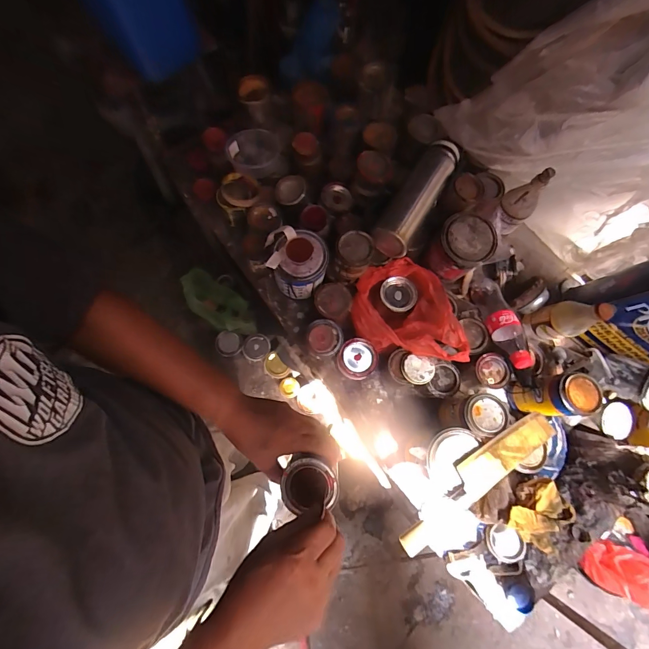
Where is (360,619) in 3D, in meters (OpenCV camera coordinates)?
(0.120, 1.017, 1.219)

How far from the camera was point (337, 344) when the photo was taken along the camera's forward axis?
65.4 centimetres

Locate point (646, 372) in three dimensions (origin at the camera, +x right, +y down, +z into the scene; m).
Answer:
(0.568, 0.082, 0.627)

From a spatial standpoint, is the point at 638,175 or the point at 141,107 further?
the point at 141,107

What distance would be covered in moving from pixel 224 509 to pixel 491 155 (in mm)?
844

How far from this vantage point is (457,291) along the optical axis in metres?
0.756

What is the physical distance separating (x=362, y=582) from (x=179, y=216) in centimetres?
164.9

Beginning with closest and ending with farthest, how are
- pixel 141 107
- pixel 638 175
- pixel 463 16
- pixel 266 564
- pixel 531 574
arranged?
pixel 266 564
pixel 531 574
pixel 638 175
pixel 463 16
pixel 141 107

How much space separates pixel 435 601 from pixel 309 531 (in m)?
1.293

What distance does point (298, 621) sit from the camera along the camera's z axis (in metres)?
0.318

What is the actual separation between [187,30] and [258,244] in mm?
522

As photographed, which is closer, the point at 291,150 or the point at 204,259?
the point at 291,150

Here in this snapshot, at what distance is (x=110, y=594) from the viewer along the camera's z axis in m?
0.270

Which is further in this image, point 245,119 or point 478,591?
point 245,119

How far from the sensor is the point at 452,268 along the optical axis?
680mm

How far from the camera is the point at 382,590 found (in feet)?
4.042

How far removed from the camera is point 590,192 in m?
0.742

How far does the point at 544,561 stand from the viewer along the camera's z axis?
642 mm

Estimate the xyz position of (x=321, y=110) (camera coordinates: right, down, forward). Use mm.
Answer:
(-8, -476, 742)

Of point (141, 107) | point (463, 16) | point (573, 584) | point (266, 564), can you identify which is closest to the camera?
point (266, 564)

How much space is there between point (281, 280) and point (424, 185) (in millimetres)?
318

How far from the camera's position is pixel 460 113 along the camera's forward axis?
0.723m

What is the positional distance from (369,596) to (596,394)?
42.99 inches
